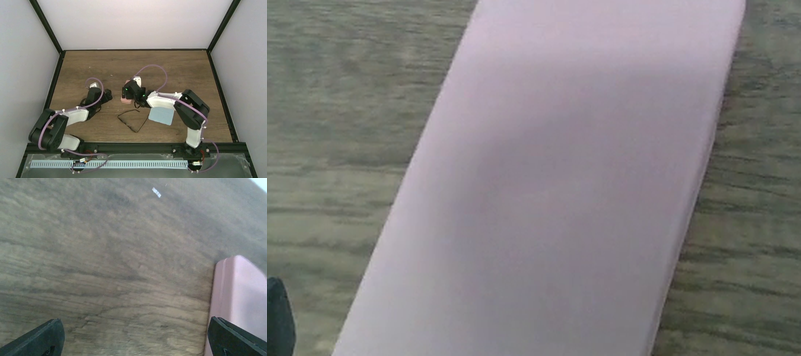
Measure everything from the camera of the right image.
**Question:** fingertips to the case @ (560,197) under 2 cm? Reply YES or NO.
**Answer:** NO

